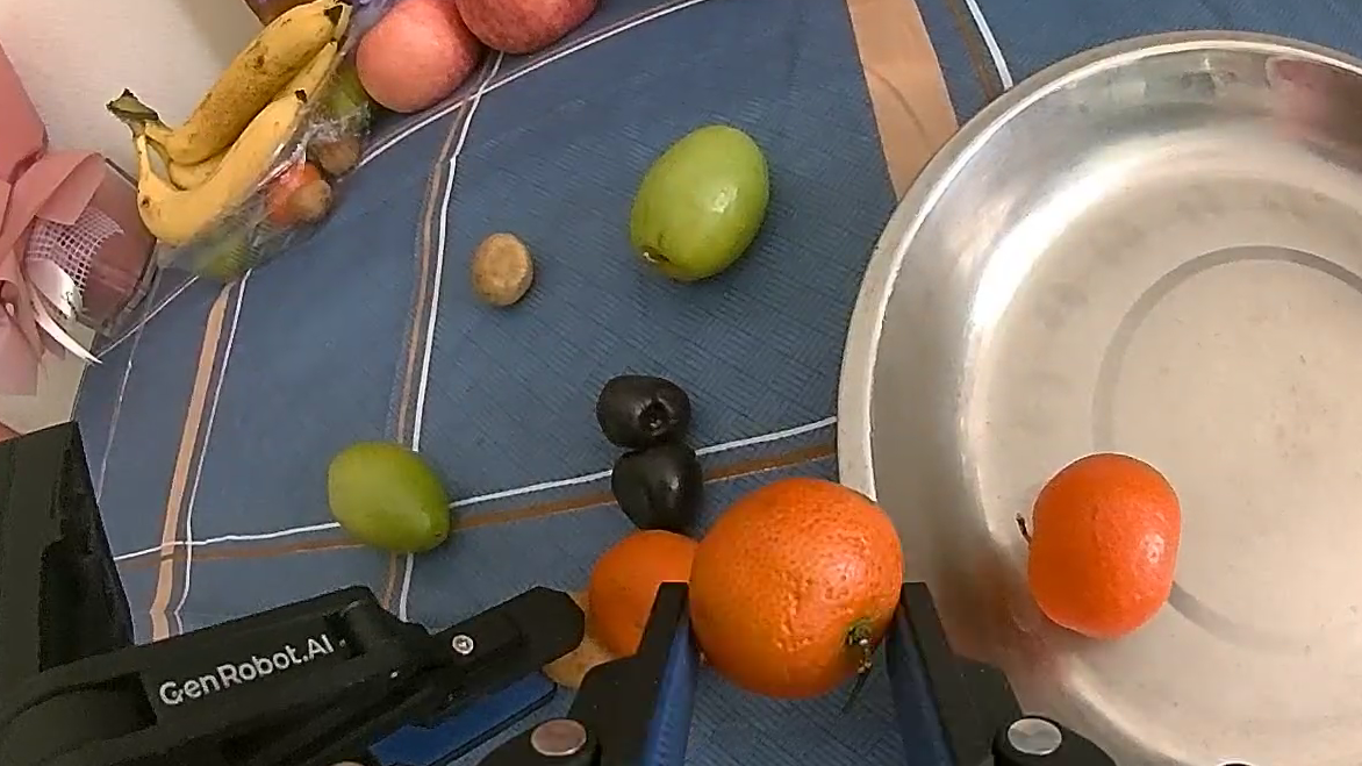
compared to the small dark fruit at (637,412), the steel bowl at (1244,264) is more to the right in this shot.
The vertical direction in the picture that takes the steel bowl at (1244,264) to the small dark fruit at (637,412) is down.
